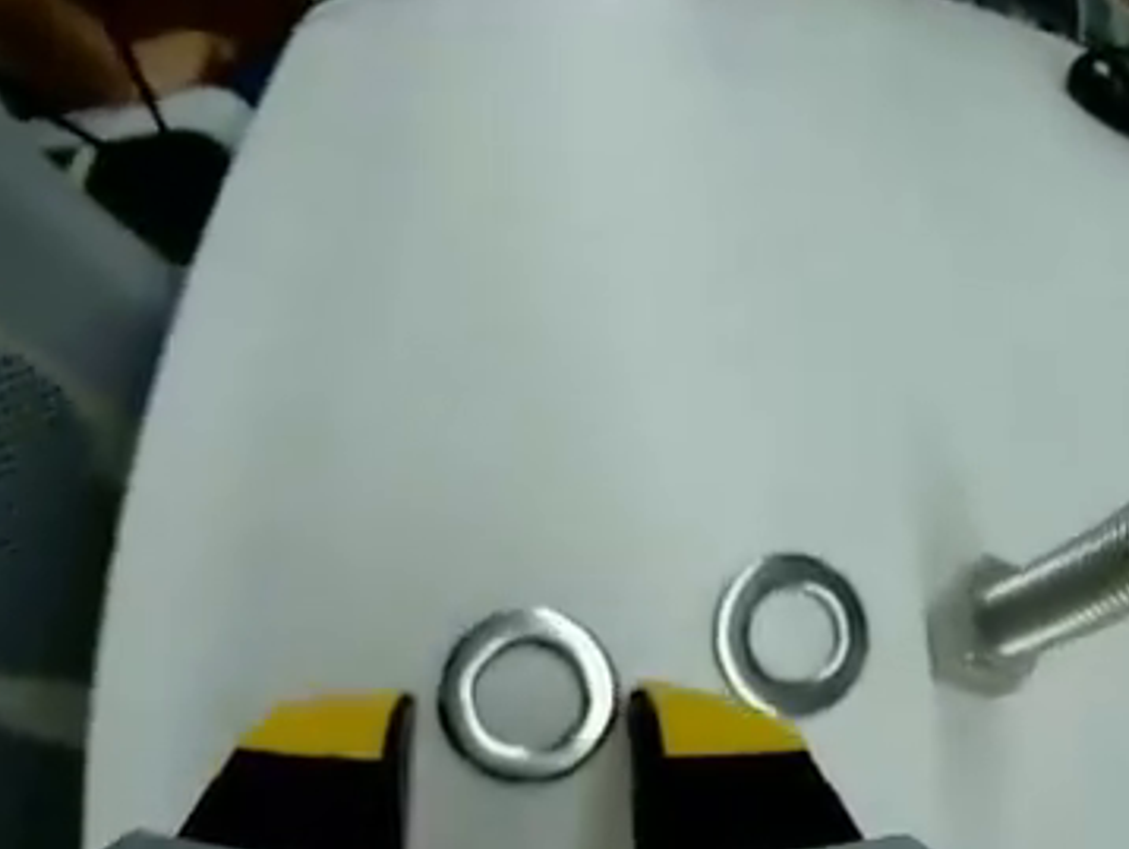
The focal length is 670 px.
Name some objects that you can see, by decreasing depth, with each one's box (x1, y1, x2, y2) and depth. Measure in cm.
1. metal washer: [438, 609, 618, 783]; 13.1 cm
2. metal washer: [713, 552, 867, 720]; 12.4 cm

